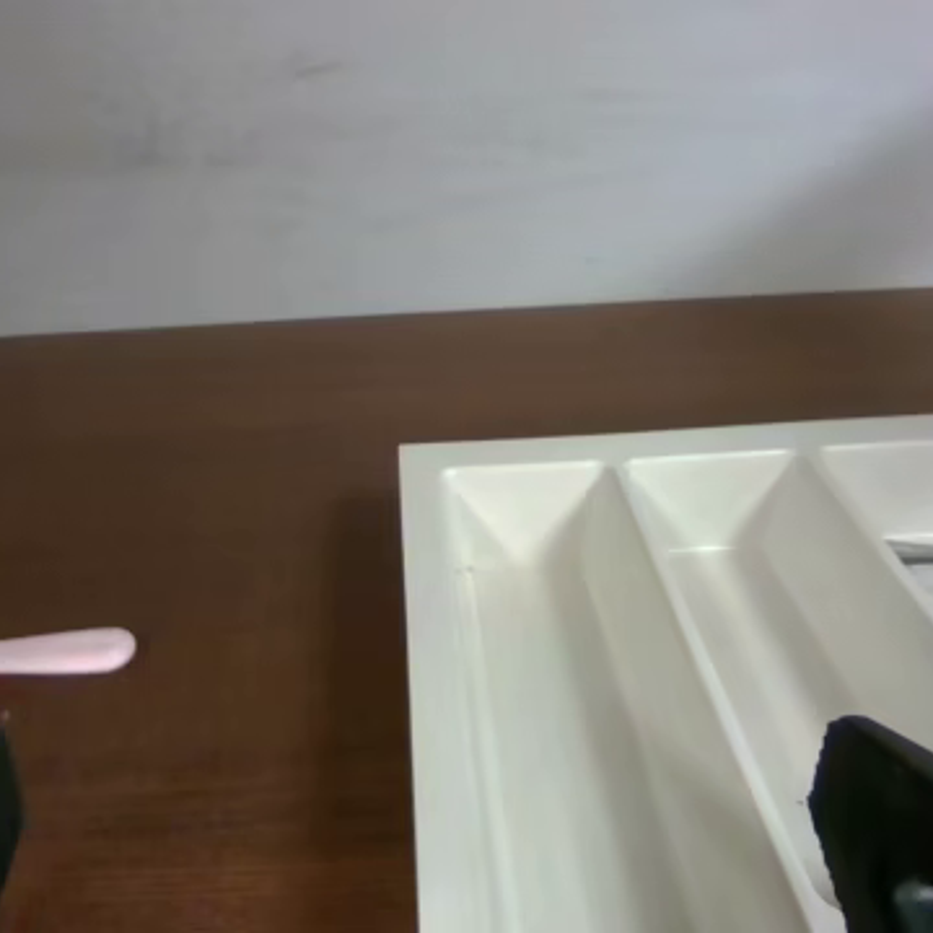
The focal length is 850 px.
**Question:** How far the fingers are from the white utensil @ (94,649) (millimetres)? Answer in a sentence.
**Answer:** The straight-line distance between the gripper tips and the white utensil is 282 mm.

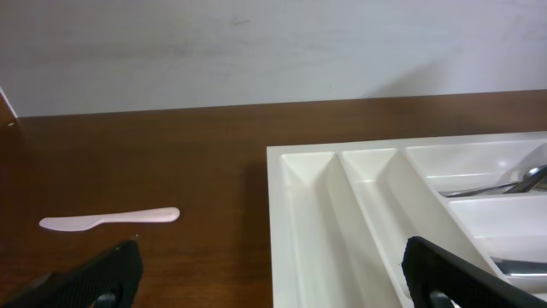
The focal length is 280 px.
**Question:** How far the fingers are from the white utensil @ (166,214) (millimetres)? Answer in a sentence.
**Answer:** The straight-line distance between the gripper tips and the white utensil is 282 mm.

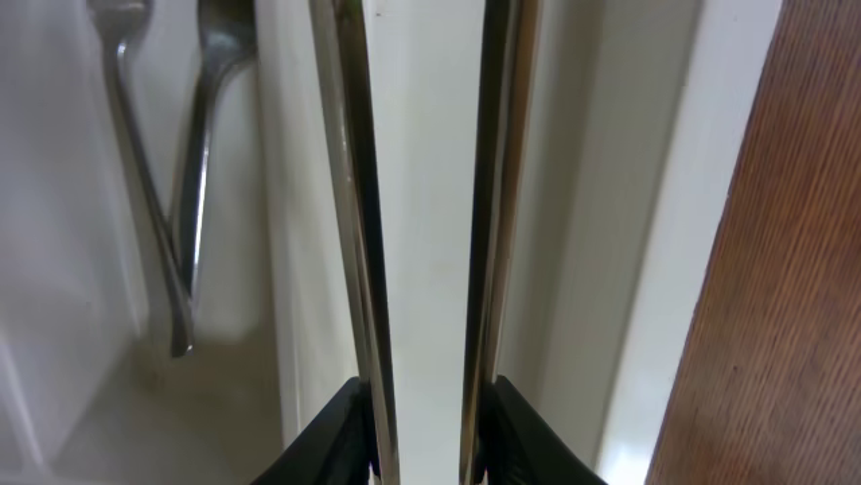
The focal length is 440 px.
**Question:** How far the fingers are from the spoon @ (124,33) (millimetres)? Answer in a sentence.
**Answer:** The straight-line distance between the gripper tips and the spoon @ (124,33) is 161 mm.

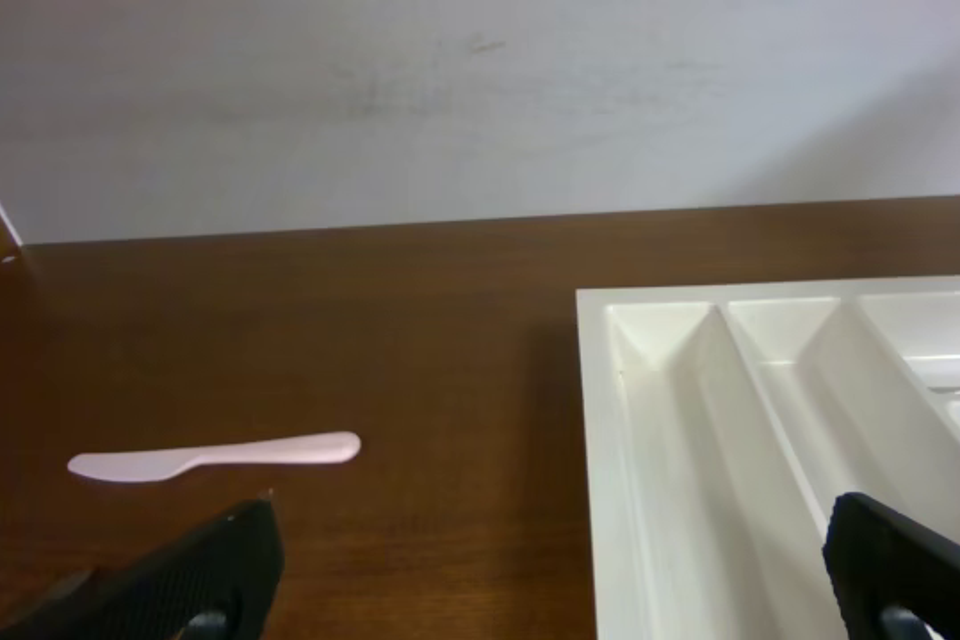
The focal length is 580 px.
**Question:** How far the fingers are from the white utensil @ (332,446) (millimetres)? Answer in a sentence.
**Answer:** The straight-line distance between the gripper tips and the white utensil @ (332,446) is 282 mm.

